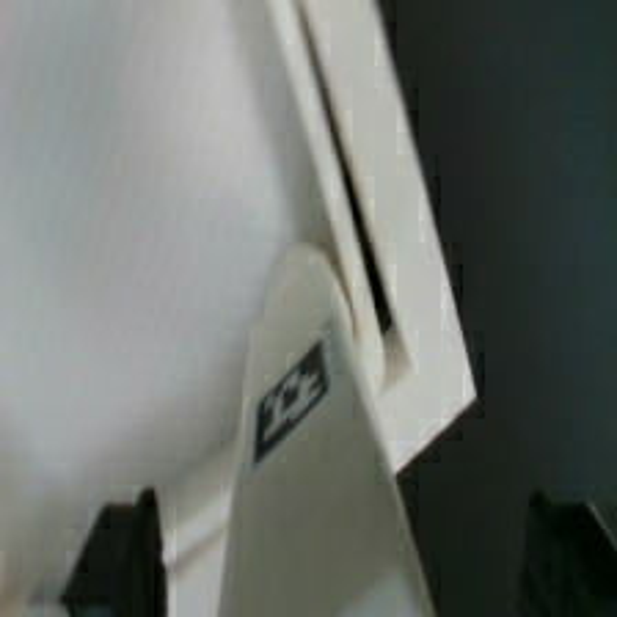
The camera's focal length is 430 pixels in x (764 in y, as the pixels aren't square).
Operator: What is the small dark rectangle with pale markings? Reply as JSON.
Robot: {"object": "tag"}
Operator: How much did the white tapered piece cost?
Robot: I can't tell its price from the photo.
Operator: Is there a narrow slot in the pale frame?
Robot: Yes, a narrow dark slot runs along the frame.
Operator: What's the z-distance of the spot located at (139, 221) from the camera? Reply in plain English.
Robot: The camera's distance to the spot located at (139, 221) comes out to 6.9 in.
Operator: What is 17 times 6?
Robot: 17 times 6 is 102.
